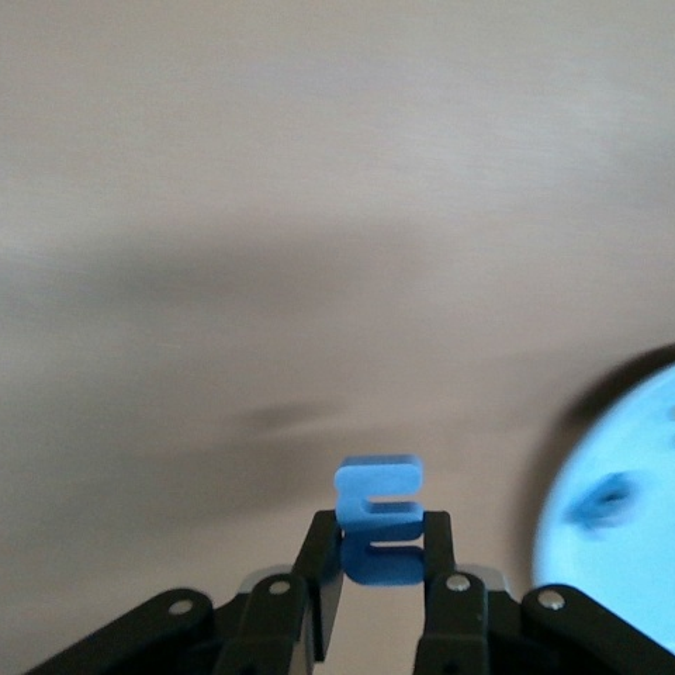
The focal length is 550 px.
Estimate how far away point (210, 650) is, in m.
0.104
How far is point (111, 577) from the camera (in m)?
0.248
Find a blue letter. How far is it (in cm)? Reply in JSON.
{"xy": [377, 516], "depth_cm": 14.6}
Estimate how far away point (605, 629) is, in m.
0.099
